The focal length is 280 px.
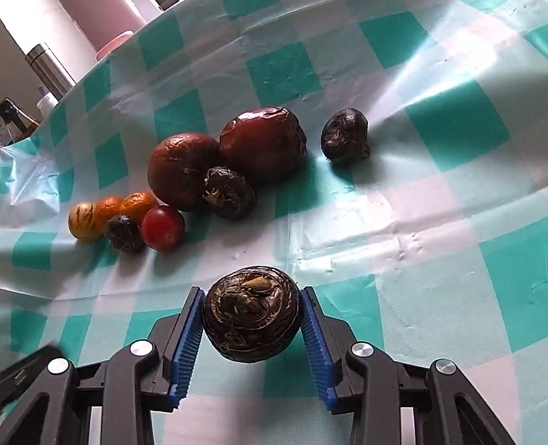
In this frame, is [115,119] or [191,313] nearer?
[191,313]

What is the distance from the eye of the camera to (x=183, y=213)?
24.3 cm

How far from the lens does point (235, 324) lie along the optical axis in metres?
0.098

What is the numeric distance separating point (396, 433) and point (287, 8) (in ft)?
1.012

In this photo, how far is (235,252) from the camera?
185 millimetres

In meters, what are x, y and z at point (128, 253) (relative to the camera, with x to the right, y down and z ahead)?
(-0.135, 0.029, 0.241)

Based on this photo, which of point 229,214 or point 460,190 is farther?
point 229,214

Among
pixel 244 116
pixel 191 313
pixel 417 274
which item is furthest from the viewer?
pixel 244 116

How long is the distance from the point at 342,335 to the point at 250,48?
0.256m

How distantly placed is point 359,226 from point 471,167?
3.24 inches

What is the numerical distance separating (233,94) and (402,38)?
166 millimetres

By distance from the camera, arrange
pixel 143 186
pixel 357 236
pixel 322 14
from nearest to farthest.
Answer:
pixel 357 236 < pixel 322 14 < pixel 143 186

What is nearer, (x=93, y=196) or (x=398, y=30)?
(x=398, y=30)

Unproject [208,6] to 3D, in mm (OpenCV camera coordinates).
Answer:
(-66, -236, 239)

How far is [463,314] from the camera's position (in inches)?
3.91

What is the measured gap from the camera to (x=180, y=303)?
17.5cm

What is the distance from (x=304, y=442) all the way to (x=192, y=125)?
0.269 meters

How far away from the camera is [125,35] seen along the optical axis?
0.335 metres

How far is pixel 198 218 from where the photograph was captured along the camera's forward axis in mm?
229

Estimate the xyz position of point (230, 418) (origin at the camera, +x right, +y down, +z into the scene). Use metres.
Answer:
(-0.019, 0.093, 0.110)

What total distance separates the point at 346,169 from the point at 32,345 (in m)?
0.377

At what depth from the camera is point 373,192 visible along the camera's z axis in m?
0.168

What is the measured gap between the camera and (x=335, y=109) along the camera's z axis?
0.213m
